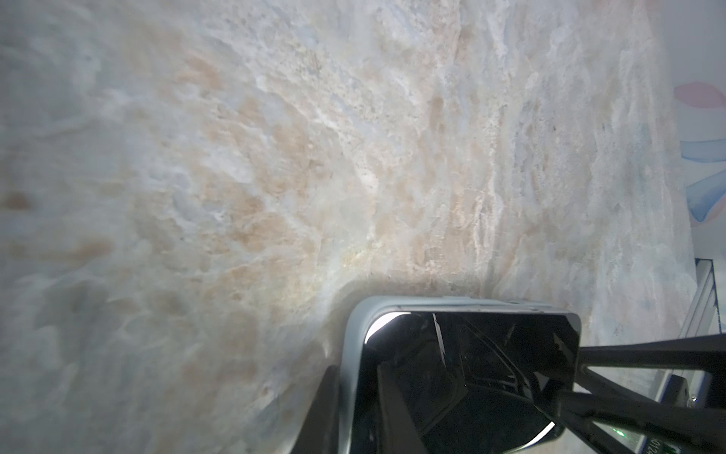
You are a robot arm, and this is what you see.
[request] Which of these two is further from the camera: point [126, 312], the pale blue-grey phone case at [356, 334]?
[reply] pale blue-grey phone case at [356, 334]
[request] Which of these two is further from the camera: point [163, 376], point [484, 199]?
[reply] point [484, 199]
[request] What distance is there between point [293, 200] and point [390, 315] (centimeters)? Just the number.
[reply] 5.4
